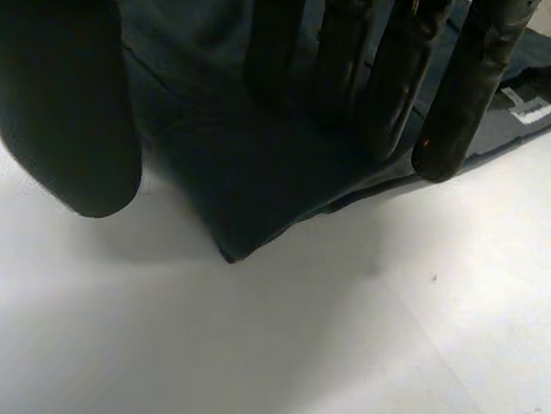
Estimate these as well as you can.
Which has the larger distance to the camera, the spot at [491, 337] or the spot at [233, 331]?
the spot at [491, 337]

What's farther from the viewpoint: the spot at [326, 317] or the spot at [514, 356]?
the spot at [514, 356]

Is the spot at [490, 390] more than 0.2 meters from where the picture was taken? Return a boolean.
false

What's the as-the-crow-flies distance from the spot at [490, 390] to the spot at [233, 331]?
approx. 0.084 meters

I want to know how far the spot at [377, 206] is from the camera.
approx. 0.181 meters

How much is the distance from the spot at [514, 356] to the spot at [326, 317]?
approx. 0.073 meters

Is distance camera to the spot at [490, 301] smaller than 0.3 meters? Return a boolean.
true

